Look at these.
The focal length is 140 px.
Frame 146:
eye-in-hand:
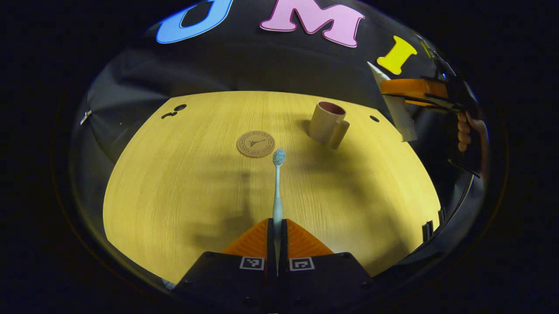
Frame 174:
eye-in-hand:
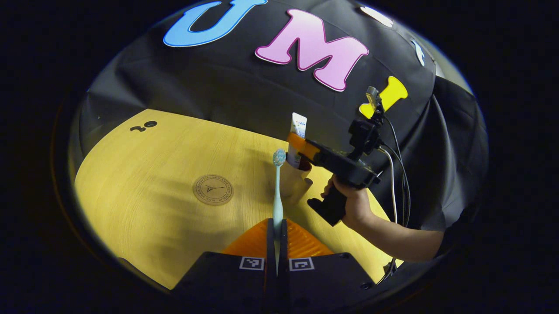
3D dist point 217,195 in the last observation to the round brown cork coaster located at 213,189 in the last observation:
17 millimeters
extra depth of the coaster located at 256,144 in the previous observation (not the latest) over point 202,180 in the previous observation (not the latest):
79 millimeters
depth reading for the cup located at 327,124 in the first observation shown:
289 millimeters
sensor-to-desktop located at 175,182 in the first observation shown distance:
205 millimeters
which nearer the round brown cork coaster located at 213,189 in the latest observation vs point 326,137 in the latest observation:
the round brown cork coaster located at 213,189 in the latest observation
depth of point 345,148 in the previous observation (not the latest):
330 millimeters
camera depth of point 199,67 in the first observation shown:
326 millimeters
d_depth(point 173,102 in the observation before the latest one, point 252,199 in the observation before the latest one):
183 millimeters
